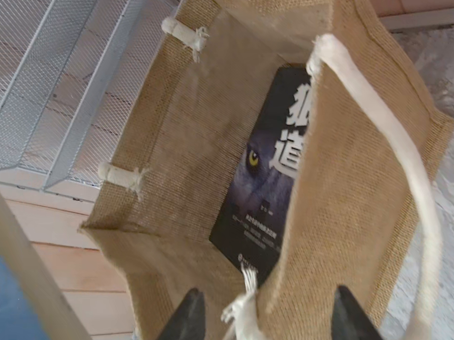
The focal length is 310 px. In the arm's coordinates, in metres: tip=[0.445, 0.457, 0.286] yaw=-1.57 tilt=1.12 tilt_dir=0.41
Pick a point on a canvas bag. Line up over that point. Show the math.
Canvas bag: pixel (350, 224)
Going straight down, the gripper lands at: (418, 311)
Gap right in the picture ≈ -0.038 m
Gap up in the picture ≈ 0.056 m
Picture right, in the arm's axes = (cos(yaw), sin(yaw)) = (cos(-1.57), sin(-1.57)) = (0.001, -1.000)
Picture up, in the arm's axes = (-sin(yaw), cos(yaw)) = (1.000, 0.001)
Move = gap right × picture right + gap up × picture up = -0.038 × (0.001, -1.000) + 0.056 × (1.000, 0.001) = (0.056, 0.038) m
Target = tip + move = (0.445, 0.457) + (0.056, 0.038) = (0.501, 0.495) m
Distance to move = √(0.056² + 0.038²) = 0.068 m
Lined up already (within 0.02 m)? 0.068 ≥ 0.02, so no
